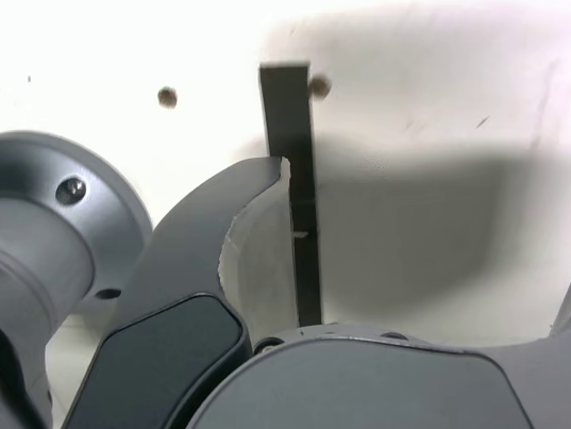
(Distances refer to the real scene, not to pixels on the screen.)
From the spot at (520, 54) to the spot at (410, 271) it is 108 mm.
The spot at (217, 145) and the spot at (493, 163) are 120 mm apart.
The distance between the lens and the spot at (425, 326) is 228 mm.
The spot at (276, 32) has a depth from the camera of 156 mm.
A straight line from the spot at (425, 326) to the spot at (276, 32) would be 169 mm long.
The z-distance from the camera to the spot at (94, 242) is 193 mm.
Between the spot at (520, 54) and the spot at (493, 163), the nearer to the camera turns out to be the spot at (520, 54).
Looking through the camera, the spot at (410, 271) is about 210 mm away.
